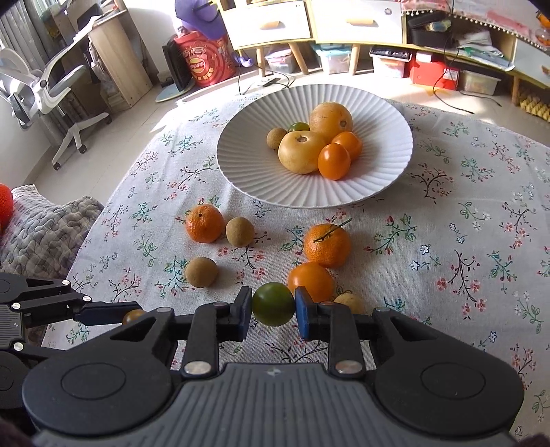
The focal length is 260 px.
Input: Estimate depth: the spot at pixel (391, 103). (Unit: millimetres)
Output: I'd estimate 300 mm.
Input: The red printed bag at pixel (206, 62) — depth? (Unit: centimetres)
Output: That's 108.2 cm.
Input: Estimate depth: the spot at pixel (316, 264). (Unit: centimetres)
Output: About 18.8 cm.
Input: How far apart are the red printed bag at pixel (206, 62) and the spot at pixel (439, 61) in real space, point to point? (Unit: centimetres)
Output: Around 112.4 cm, point to point.
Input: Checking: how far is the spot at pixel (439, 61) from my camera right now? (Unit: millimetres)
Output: Looks like 722 mm.
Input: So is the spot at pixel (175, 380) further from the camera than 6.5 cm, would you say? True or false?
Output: False.
